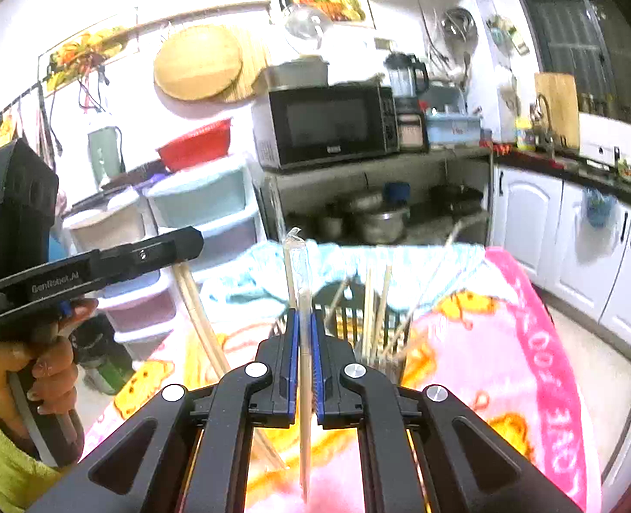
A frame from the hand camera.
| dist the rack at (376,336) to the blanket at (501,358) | 24 cm |
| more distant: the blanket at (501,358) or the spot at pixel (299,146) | The spot at pixel (299,146) |
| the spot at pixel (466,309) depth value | 46 cm |
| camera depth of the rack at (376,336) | 32 cm |
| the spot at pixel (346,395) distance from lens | 7 cm |
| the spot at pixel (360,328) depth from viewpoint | 36 cm |
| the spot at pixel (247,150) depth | 106 cm |
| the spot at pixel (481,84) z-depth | 118 cm |
